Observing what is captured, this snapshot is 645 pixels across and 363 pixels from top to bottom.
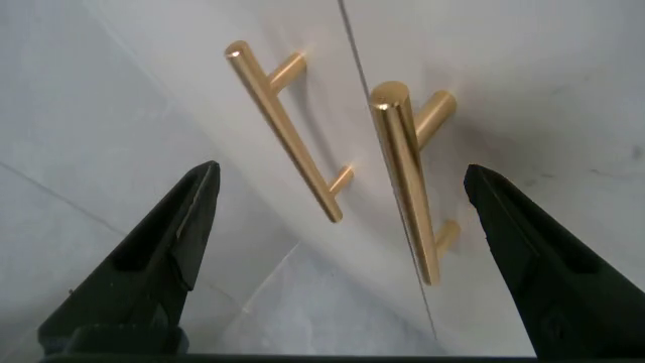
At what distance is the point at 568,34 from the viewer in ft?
0.349

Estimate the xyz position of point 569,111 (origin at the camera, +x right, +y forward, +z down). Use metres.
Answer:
(0.094, 0.124, -0.026)

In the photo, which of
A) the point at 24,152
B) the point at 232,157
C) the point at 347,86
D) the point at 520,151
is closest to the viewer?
the point at 520,151

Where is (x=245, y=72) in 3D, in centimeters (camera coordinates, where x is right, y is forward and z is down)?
(-4.1, 17.9, -5.9)

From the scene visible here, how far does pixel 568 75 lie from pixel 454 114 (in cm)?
5.4

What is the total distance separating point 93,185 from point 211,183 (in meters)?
0.488

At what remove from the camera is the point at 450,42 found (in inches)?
5.40

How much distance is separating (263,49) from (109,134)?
0.368 meters

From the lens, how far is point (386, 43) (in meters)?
0.160

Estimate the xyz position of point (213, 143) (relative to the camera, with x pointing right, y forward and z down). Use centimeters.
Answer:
(-19.9, 60.6, -6.6)

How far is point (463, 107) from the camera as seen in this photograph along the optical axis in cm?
15.8

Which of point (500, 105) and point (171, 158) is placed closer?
point (500, 105)

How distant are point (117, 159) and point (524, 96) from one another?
54.8cm

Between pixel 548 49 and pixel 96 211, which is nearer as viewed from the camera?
pixel 548 49

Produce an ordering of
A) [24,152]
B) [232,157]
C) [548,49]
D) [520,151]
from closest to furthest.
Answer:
[548,49] → [520,151] → [24,152] → [232,157]

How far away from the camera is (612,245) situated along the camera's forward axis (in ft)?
0.514

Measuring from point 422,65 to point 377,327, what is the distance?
0.692m

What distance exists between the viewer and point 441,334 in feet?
1.771

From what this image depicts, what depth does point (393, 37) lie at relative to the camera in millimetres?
155

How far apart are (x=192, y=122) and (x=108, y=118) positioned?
126 mm

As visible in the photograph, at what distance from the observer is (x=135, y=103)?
1.614 ft

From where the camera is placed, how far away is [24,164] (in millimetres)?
437

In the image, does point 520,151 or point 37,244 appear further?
point 37,244
